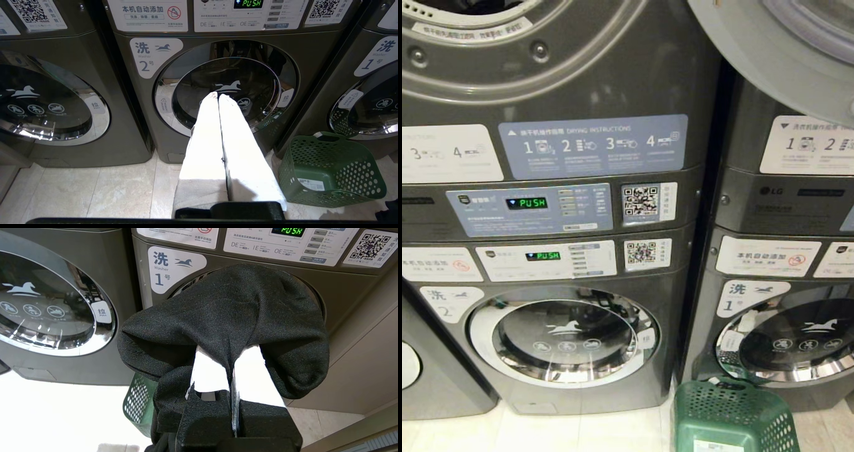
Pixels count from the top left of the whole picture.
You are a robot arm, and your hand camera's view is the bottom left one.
Prompt: Compute the depth of the surface at (57, 339) in camera coordinates.
Response: 0.895 m, roughly.

Prompt: Compute the depth of the surface at (91, 241) in camera coordinates.
Response: 0.568 m, roughly.

Prompt: Compute the depth of the surface at (74, 322) in camera coordinates.
Response: 0.821 m, roughly.

Prompt: Compute the depth of the surface at (75, 342) in camera coordinates.
Response: 0.900 m, roughly.

Prompt: Compute the depth of the surface at (86, 413) in camera coordinates.
Response: 1.123 m, roughly.

